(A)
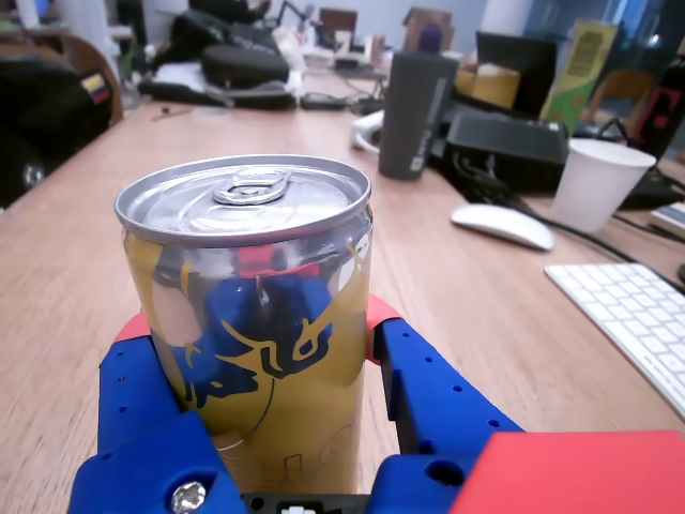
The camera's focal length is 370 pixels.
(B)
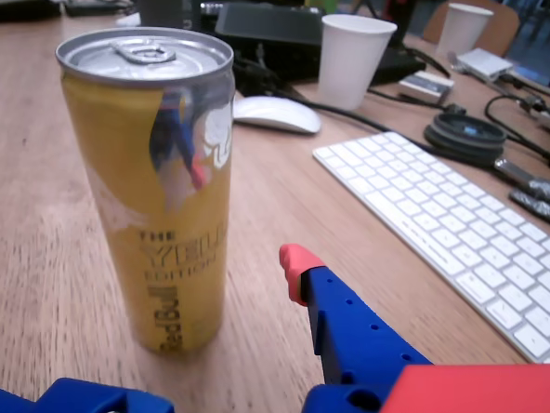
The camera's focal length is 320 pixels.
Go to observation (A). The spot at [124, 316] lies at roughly 25.7 centimeters from the camera.
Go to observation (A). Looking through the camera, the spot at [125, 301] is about 26.9 centimeters away.
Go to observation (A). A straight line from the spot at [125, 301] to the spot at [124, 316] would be 1.7 centimeters long.
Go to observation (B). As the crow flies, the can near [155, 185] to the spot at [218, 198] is 2.7 centimeters.
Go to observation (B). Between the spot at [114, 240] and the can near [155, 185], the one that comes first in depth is the can near [155, 185].
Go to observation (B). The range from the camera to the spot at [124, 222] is 11.9 centimeters.
